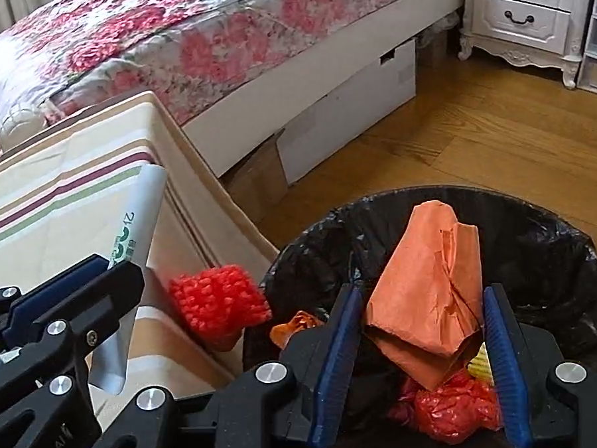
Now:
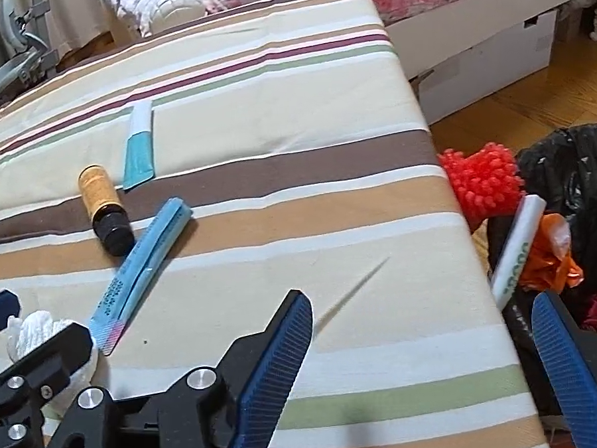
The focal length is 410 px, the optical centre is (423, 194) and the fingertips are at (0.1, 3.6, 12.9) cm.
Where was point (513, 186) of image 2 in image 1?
[236, 305]
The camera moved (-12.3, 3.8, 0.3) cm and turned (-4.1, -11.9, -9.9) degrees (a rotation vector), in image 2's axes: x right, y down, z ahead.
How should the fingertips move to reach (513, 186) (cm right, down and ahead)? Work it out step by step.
Same point in image 1: (236, 305)
Lens distortion: too large to triangulate
Depth ≈ 23.7 cm
Right of the camera = (x - centre x) * depth / focal length = (513 - 423) * 23.7 / 410 = 5.2 cm
Down from the camera = (y - centre y) * depth / focal length = (186 - 194) * 23.7 / 410 = -0.5 cm
From the fingertips = (right, down, depth) - fingertips = (5.2, -0.5, 23.7) - (0.1, 3.6, 12.9) = (5.1, -4.1, 10.8) cm
Between the fingers? no
